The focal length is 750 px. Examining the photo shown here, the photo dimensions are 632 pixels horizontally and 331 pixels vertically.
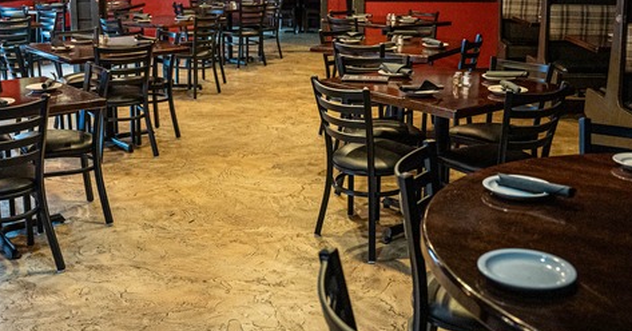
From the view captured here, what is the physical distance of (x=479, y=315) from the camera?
5.07 feet

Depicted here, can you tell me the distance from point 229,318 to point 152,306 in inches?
13.6

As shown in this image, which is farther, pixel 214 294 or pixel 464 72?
pixel 464 72

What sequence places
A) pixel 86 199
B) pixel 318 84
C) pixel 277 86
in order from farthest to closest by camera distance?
pixel 277 86
pixel 86 199
pixel 318 84

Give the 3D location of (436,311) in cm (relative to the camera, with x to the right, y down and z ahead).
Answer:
(34, 42, 222)

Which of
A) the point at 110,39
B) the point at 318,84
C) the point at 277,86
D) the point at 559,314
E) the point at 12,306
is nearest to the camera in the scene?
the point at 559,314

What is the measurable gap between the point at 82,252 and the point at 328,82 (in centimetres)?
154

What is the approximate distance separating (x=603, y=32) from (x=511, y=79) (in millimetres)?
2945

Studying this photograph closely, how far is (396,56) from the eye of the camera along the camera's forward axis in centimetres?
519

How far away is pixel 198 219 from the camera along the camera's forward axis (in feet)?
13.7

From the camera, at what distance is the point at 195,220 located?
4.15 m

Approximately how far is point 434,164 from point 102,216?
95.3 inches

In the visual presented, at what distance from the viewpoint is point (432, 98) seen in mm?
3659

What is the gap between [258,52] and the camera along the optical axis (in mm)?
10839

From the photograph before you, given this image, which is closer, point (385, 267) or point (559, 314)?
point (559, 314)

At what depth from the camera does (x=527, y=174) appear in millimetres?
2317

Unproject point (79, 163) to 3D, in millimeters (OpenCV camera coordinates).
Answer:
(-1723, -12, 5347)

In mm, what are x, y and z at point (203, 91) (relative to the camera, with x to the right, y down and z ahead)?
(-1227, -811, 8108)

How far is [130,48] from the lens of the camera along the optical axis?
5.20 metres

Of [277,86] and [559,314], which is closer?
[559,314]

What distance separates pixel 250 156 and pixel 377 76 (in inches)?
61.1

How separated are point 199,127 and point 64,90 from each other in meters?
2.38

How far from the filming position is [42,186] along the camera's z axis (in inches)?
135
